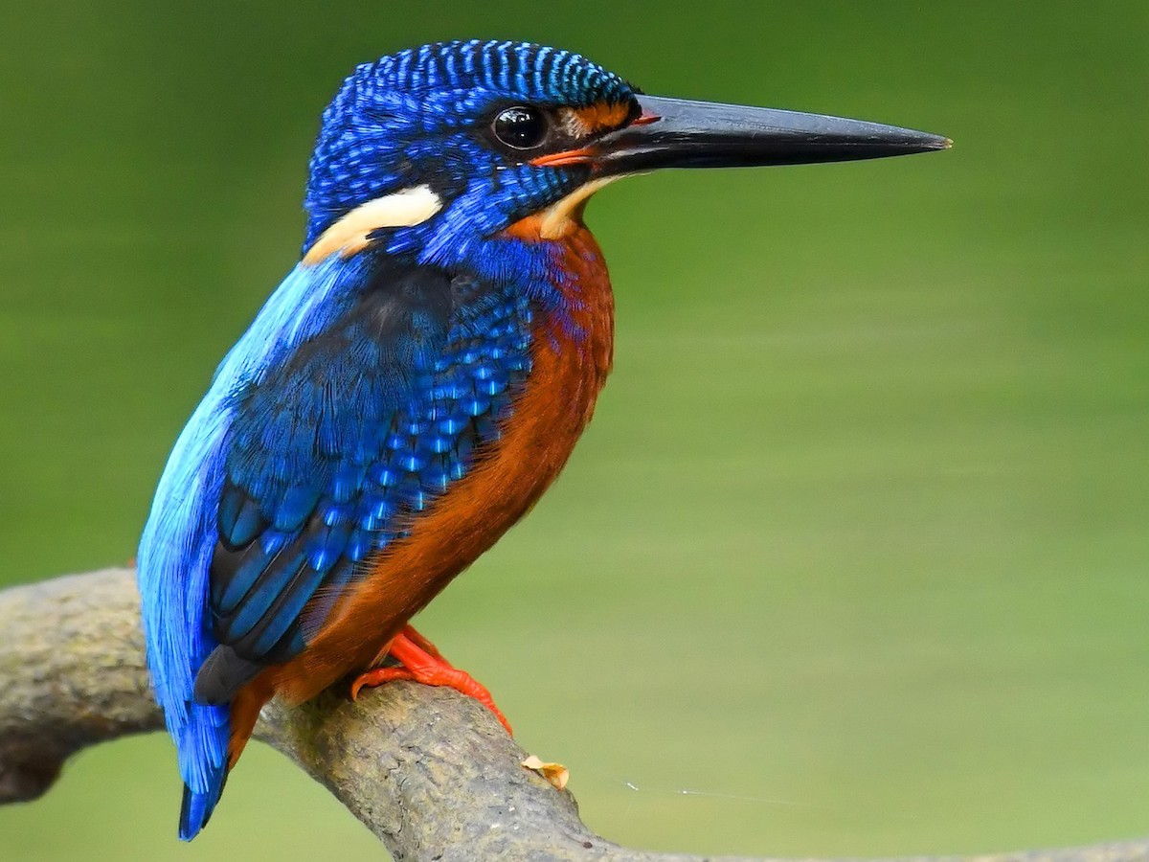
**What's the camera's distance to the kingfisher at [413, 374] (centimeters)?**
28.0 cm.

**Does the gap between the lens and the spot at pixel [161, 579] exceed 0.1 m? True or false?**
true

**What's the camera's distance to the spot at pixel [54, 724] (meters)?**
0.336 m from the camera.

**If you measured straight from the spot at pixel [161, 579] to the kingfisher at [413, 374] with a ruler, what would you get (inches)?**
That's roughly 1.7 in.

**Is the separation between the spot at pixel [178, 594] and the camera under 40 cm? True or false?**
true

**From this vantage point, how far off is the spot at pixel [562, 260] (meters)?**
Maybe 0.291 m.

